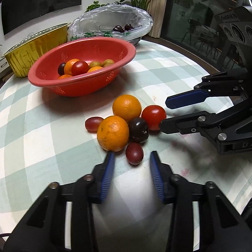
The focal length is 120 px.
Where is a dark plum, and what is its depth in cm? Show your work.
Position in the image: (138, 130)
Edge pixels: (138, 117), (139, 143)
Size in pixels = sqrt((139 - 138)**2 + (143 - 117)**2) = 26 px
Actual size ~ 2.9 cm
Distance = focal length * actual size / size in pixels = 120 * 2.9 / 26 = 13.4 cm
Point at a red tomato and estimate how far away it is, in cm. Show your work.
Position in the image: (153, 117)
Edge pixels: (148, 105), (159, 124)
Size in pixels = sqrt((159 - 148)**2 + (124 - 105)**2) = 22 px
Actual size ~ 2.6 cm
Distance = focal length * actual size / size in pixels = 120 * 2.6 / 22 = 14.2 cm
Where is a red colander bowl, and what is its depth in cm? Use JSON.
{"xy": [89, 86], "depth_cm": 15.3}
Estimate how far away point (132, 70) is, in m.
0.238
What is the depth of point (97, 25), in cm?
29.9
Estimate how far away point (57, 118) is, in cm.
15.2
